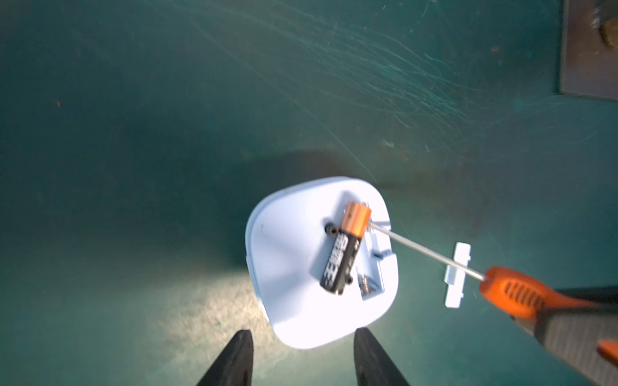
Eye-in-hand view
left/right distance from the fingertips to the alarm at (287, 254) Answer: From here, 0.010 m to the left.
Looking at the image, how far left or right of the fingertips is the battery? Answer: 0.022 m to the right, approximately.
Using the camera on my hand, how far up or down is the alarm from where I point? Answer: That's 0.011 m up, gripper frame.
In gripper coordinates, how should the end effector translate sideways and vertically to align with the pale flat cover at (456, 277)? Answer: To center the pale flat cover at (456, 277) on the tool axis, the gripper moves 0.142 m to the right and 0.058 m down.
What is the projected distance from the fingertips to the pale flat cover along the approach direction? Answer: About 0.091 m along the axis.
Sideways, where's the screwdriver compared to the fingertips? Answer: My estimate is 0.096 m to the right.
